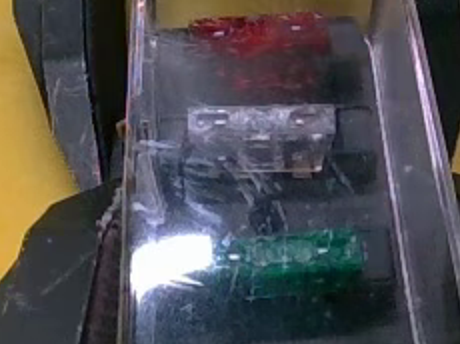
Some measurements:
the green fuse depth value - 0.088 metres
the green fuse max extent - 0.017 metres
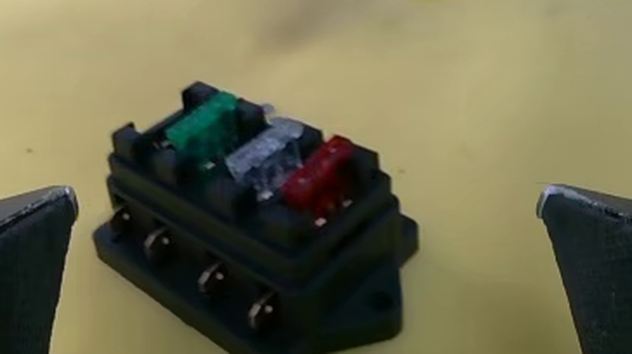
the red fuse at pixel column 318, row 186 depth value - 0.137 metres
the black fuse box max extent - 0.072 metres
